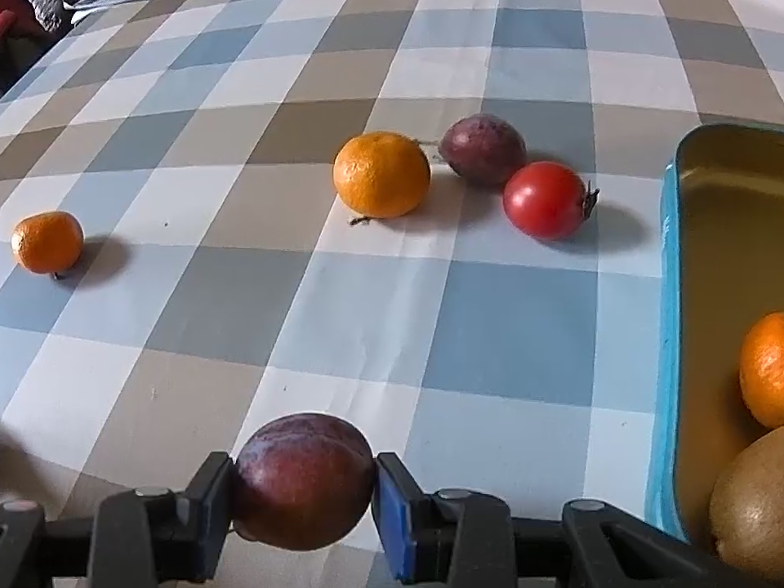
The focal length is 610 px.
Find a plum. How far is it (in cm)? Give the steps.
Pixel: (305, 473)
Endpoints: (294, 550), (312, 413)
Apparent size = √((312 − 294)² + (550 − 413)²) = 138 px
Actual size ≈ 3.1 cm
Depth = focal length × actual size / apparent size = 610 × 3.1 / 138 = 13.7 cm
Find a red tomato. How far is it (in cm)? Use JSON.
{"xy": [545, 200], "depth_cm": 23.3}
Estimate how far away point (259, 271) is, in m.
0.29
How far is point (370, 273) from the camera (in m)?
0.27
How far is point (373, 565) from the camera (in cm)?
18.8
